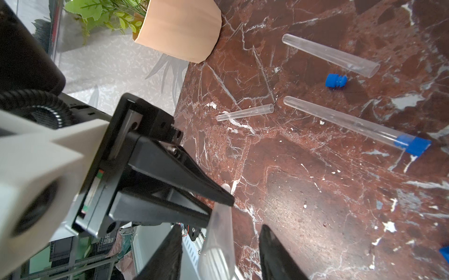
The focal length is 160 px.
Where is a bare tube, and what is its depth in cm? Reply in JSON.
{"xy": [354, 63], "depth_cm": 19.3}
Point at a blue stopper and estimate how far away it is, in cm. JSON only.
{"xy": [335, 81], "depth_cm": 20.6}
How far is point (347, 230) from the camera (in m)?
0.190
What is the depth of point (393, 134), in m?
0.164
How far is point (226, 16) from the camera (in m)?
0.419
